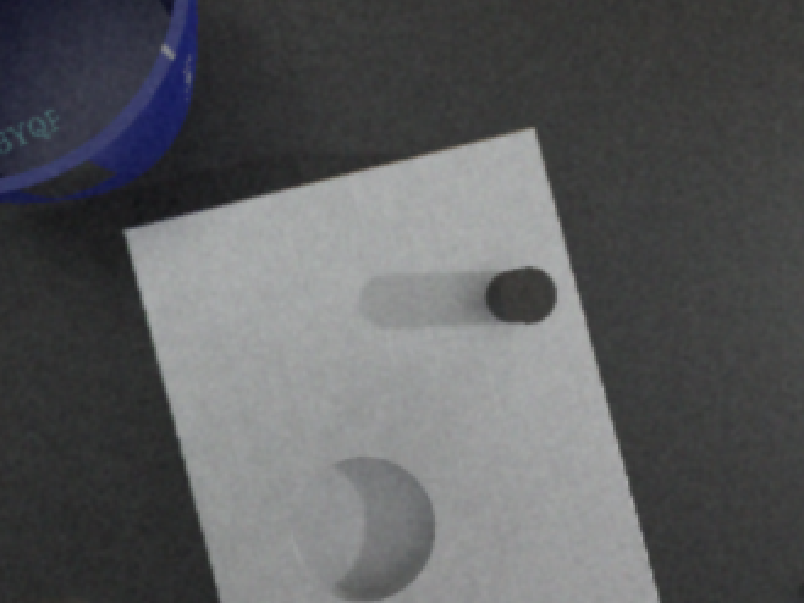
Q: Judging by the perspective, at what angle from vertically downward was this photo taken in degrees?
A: Roughly 6°.
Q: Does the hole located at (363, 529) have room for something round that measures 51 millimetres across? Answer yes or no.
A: No.
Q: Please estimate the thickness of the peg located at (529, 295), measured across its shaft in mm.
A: Roughly 11 millimetres.
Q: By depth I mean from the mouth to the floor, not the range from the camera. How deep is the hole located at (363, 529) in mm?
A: Roughly 8 millimetres.
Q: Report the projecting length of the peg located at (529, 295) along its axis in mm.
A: Roughly 15 millimetres.
